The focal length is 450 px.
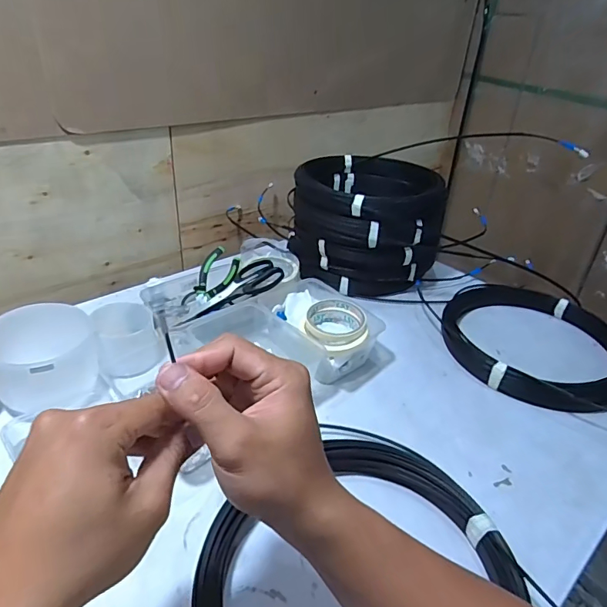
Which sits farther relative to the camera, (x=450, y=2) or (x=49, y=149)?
(x=450, y=2)

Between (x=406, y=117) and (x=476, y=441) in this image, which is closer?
(x=476, y=441)

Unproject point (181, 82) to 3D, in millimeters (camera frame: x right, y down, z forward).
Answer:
(-228, -414, 848)

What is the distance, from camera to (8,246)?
0.781 meters

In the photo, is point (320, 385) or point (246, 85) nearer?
point (320, 385)

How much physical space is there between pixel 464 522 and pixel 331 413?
0.204 m

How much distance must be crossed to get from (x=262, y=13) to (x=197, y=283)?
56.6 cm

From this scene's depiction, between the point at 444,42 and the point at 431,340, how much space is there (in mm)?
1013

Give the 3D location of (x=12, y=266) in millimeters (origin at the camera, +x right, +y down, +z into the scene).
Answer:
(-513, -66, 800)

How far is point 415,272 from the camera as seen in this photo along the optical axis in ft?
2.703

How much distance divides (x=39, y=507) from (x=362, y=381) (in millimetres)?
496

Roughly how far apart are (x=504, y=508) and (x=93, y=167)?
0.823 meters

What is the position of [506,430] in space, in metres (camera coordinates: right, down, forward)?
(0.262, 0.164, 0.586)

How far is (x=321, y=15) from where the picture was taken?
960 mm

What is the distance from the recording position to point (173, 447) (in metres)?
0.264

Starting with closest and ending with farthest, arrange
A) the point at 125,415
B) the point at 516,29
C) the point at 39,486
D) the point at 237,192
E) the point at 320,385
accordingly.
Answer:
the point at 39,486, the point at 125,415, the point at 320,385, the point at 237,192, the point at 516,29

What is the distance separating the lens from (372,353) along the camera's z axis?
0.703 meters

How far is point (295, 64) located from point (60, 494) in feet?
3.269

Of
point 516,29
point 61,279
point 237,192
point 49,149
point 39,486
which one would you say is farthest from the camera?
point 516,29

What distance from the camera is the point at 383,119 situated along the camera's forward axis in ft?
3.859

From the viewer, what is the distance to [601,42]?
3.546ft

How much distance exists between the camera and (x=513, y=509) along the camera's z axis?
1.593ft

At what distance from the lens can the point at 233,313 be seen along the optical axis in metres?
0.694
